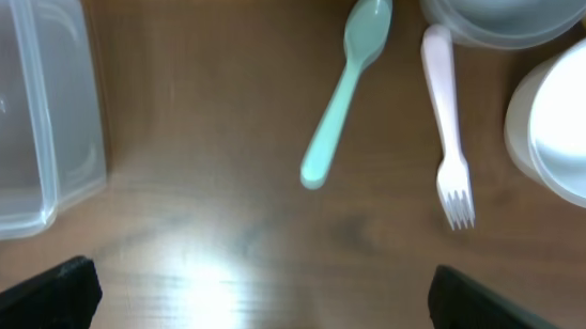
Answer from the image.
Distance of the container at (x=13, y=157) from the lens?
30.3 centimeters.
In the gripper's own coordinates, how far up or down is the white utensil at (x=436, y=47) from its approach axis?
4.1 centimeters up.
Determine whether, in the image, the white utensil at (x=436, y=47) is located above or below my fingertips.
Above.
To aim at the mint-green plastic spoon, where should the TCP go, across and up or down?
8.4 centimeters to the right, 5.6 centimeters up.
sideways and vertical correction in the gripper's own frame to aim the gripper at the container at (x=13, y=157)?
21.8 centimeters to the left, 5.0 centimeters down.
